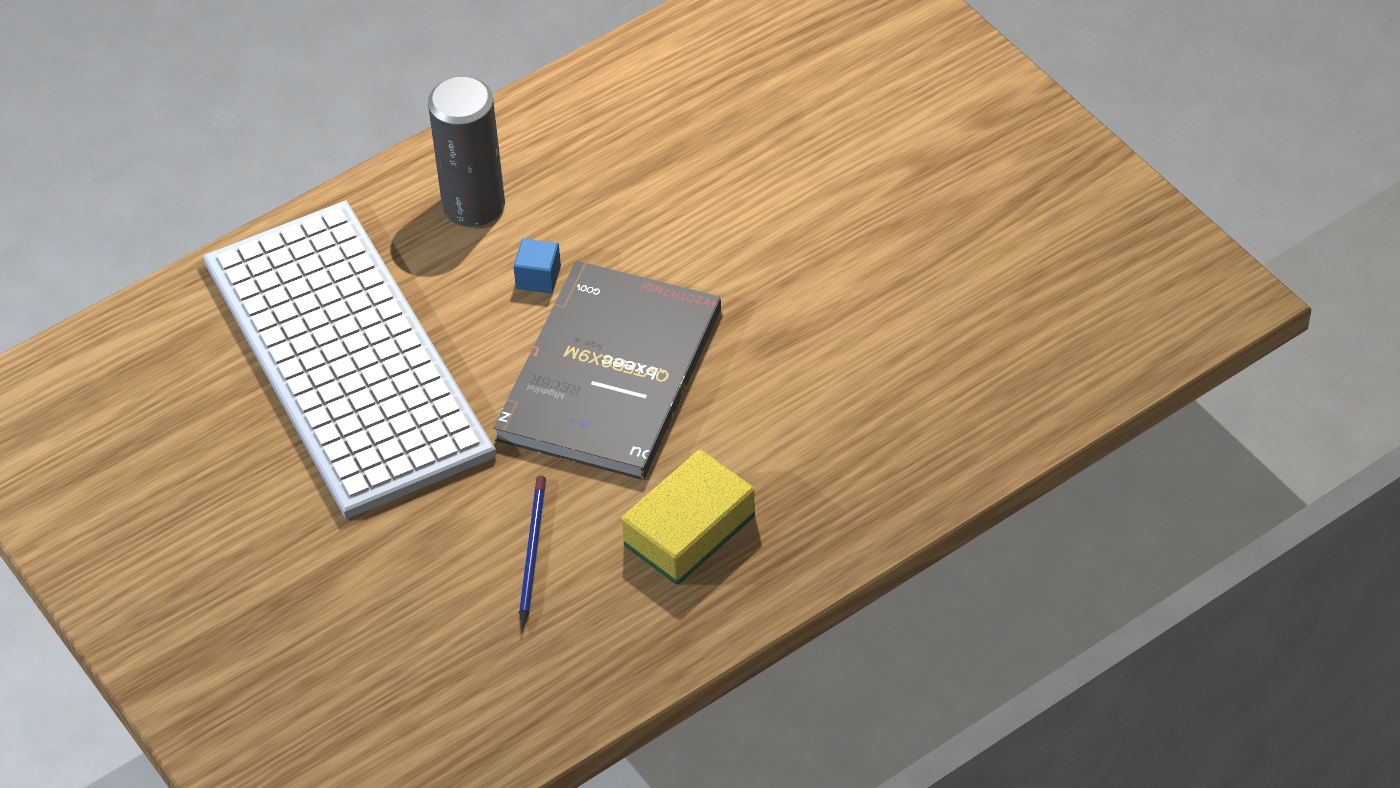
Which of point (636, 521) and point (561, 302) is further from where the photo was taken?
point (561, 302)

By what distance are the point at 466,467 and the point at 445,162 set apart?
270 mm

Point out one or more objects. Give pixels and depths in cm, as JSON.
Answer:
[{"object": "keyboard", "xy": [348, 359], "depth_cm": 255.8}, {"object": "block", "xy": [537, 266], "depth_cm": 259.6}]

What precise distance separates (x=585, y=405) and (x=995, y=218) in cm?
39.6

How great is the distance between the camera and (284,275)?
103.01 inches

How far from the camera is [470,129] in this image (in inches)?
101.16

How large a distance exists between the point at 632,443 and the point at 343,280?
0.297 meters

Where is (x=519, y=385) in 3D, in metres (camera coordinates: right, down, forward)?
(-0.144, -0.007, 2.537)

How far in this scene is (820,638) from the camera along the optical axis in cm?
323.7

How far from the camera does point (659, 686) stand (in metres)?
2.374

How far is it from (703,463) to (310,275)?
391 millimetres

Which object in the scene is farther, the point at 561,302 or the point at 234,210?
the point at 234,210

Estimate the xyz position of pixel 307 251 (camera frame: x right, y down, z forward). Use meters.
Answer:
(-0.326, -0.118, 2.632)

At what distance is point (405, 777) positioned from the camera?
7.647 ft

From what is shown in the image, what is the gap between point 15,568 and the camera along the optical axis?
246.7 cm

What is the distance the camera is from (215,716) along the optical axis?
2.369 metres

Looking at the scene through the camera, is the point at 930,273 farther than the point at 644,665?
Yes

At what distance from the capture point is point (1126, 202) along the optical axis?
8.735 feet
